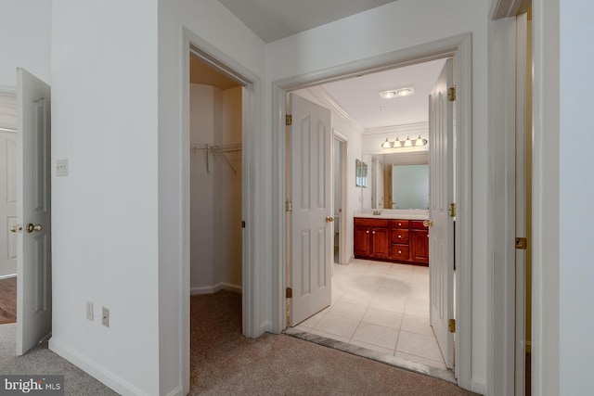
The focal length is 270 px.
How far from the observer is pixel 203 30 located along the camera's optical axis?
1712 millimetres

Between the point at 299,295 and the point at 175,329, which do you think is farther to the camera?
the point at 299,295

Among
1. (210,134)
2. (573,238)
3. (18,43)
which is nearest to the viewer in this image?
(573,238)

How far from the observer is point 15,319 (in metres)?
2.48

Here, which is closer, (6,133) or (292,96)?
(292,96)

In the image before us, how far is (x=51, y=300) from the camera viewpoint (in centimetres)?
216

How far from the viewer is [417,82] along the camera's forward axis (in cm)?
318

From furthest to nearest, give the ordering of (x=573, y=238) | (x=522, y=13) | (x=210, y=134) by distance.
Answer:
(x=210, y=134) > (x=522, y=13) > (x=573, y=238)

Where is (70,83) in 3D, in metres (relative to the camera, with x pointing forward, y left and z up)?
(1.82, 1.53, 0.77)

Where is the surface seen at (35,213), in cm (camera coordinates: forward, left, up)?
(196, 190, -11)

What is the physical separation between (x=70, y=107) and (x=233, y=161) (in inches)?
68.2

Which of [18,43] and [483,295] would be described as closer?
[483,295]

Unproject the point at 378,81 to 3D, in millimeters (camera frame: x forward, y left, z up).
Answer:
(3162, -949, 1367)

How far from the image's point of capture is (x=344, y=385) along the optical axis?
5.39ft

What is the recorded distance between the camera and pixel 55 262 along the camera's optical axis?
6.41ft

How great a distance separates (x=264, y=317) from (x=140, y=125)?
1.73 m

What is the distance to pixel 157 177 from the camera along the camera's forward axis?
4.55 feet

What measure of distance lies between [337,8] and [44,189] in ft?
8.43

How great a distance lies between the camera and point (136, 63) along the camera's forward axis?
57.6 inches

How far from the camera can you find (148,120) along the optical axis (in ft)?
4.66

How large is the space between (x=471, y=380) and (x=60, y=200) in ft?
9.54

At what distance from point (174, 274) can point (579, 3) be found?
1790 millimetres

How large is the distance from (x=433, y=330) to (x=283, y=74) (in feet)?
8.30
